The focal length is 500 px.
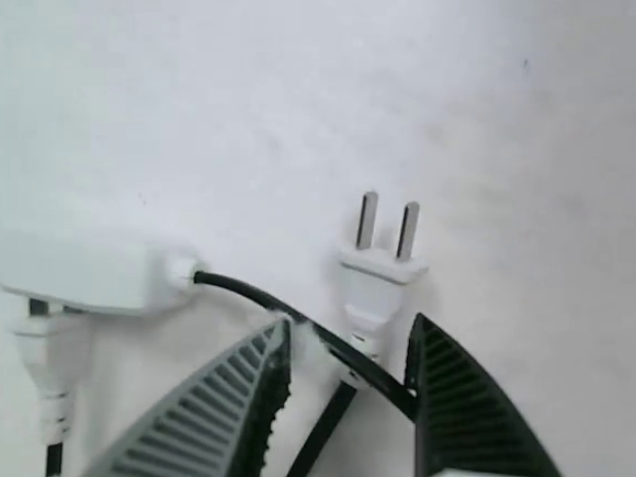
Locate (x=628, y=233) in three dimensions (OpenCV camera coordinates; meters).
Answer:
(0.085, -0.002, 0.140)

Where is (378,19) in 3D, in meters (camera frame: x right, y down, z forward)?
(0.018, -0.065, 0.148)

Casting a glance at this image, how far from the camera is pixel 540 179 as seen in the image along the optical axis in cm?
14.2

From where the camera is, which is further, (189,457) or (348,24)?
(348,24)

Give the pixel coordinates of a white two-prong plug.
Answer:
[379, 283]

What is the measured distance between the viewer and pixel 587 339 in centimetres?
14.3

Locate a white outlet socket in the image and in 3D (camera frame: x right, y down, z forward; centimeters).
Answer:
(90, 271), at (-6.9, 1.0, 15.1)

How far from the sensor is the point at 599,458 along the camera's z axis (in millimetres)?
144

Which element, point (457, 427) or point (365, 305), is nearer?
point (457, 427)

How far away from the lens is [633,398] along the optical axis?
0.465 feet

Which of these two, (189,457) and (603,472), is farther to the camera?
(603,472)

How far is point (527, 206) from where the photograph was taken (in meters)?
0.143

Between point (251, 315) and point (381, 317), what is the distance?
0.155 feet

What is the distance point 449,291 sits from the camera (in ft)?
0.487

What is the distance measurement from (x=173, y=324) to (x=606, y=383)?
133 mm

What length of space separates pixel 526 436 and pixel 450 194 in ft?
0.243

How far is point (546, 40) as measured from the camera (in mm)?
140

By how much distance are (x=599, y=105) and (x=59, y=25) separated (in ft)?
0.555

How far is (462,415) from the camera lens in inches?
3.81
